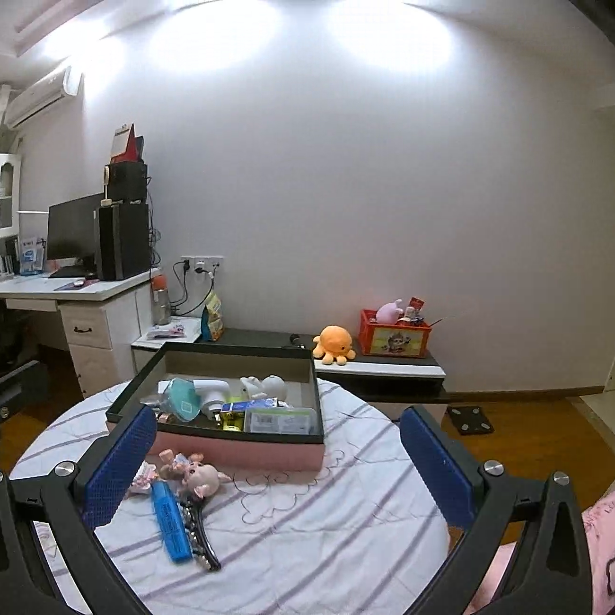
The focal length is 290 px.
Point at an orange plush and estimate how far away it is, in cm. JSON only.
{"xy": [332, 346], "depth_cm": 125.0}
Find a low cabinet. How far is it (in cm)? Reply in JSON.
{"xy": [377, 369], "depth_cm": 119.6}
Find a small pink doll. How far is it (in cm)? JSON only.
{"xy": [195, 473], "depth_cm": 27.8}
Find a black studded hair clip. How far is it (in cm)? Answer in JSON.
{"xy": [199, 535], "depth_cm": 22.4}
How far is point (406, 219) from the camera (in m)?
1.298
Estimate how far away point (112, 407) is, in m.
0.337
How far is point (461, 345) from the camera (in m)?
1.467
